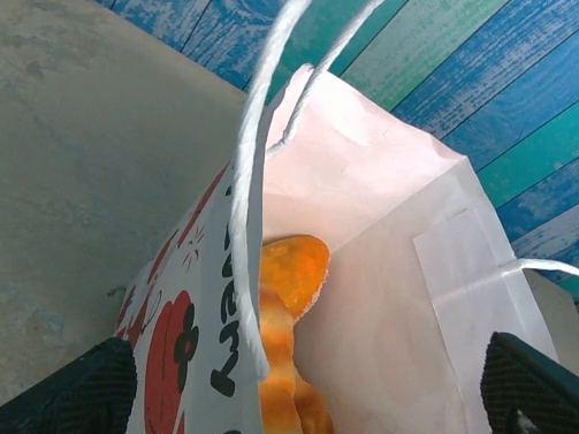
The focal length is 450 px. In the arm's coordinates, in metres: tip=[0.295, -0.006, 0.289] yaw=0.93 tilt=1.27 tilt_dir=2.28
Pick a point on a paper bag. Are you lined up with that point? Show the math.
Paper bag: at (420, 288)
Spot straight below the gripper: (237, 399)
Gap right in the picture ≈ 0.125 m
Gap up in the picture ≈ 0.093 m
Picture right, in the arm's axes = (cos(yaw), sin(yaw)) = (cos(0.93), sin(0.93)) = (0.598, 0.802)
Picture up, in the arm's axes = (-sin(yaw), cos(yaw)) = (-0.802, 0.598)
Move = gap right · picture right + gap up · picture up = 0.125 · (0.598, 0.802) + 0.093 · (-0.802, 0.598) = (0.000, 0.156) m
Goal = tip + move = (0.295, -0.006) + (0.000, 0.156) = (0.295, 0.150) m
Length of the move = √(0.000² + 0.156²) = 0.156 m
Lined up (within 0.02 m)? 0.156 ≥ 0.02, so no
